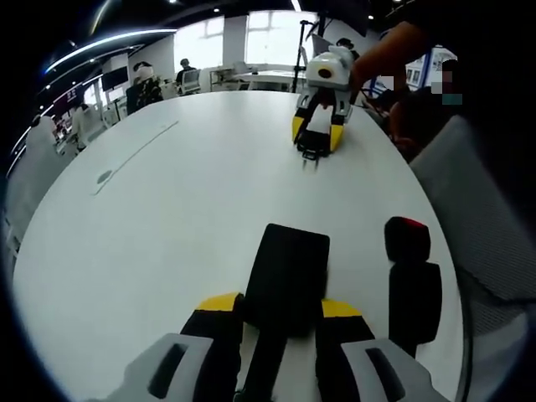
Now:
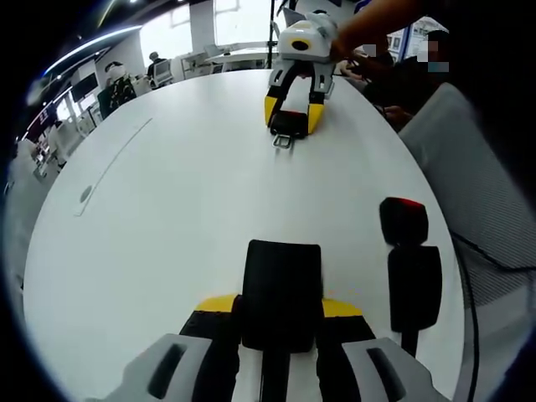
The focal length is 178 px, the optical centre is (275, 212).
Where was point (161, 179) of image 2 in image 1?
[183, 176]
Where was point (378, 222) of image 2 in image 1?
[383, 239]
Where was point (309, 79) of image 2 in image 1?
[329, 106]
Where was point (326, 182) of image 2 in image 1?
[337, 198]
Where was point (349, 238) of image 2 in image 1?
[355, 249]
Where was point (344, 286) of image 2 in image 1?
[346, 293]
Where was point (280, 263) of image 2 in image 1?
[289, 256]
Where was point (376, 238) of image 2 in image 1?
[380, 252]
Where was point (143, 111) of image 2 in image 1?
[169, 114]
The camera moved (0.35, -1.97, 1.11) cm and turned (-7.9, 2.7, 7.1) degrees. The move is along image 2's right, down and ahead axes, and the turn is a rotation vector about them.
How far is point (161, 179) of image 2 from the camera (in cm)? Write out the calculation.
In image 1: (183, 176)
Lens distortion: too large to triangulate
Estimated depth ≈ 19.5 cm
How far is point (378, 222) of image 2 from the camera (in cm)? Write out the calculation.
In image 1: (383, 239)
Lens distortion: too large to triangulate
Estimated depth ≈ 16.8 cm
